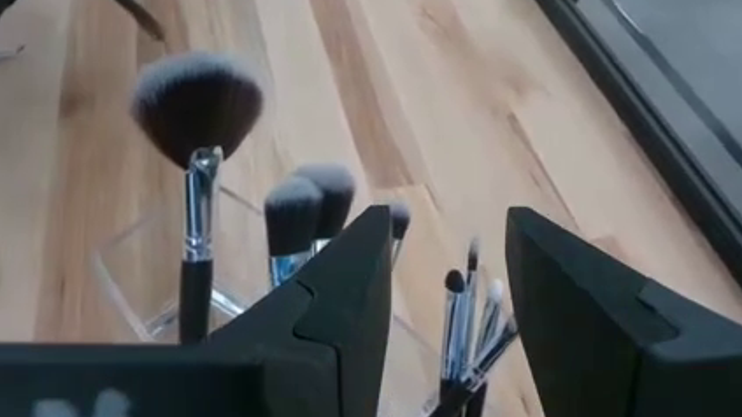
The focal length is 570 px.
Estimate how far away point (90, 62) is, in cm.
37.0
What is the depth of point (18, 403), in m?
0.04
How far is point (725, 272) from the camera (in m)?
0.37
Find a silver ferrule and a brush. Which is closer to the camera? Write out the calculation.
Silver ferrule: pixel (207, 158), depth ≈ 22.1 cm
Brush: pixel (293, 202), depth ≈ 19.7 cm
Depths: 19.7 < 22.1
Closer: brush
